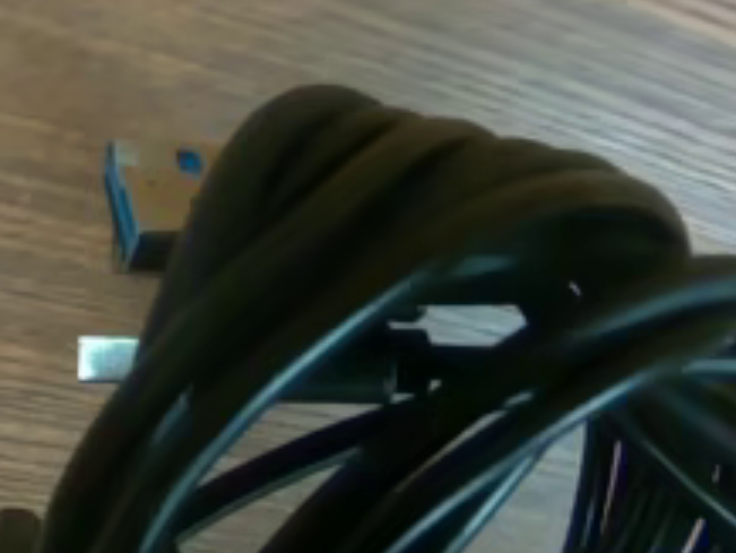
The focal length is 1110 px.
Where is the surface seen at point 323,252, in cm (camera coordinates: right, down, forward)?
(-0.4, -0.2, 10.1)

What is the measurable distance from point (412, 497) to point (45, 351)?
0.084 metres

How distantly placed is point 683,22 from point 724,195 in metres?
0.034

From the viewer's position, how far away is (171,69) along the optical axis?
166mm

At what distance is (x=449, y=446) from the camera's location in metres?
0.104

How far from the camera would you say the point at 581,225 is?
0.374 feet

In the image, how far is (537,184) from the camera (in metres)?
0.113

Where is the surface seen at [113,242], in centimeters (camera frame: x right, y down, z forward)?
(-3.9, -0.5, 16.8)

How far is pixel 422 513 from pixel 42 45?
9.2 centimetres

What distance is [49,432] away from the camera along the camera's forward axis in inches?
6.73

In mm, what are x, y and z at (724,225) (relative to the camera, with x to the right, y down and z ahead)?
(63, -10, 225)

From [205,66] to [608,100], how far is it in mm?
75

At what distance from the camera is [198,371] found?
92 mm

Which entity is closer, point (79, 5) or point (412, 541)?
point (412, 541)

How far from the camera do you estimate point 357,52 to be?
0.591 feet

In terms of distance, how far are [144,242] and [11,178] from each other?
22mm

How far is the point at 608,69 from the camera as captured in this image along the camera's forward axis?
0.204 m

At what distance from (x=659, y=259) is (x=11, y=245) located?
91mm

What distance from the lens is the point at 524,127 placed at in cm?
19.9
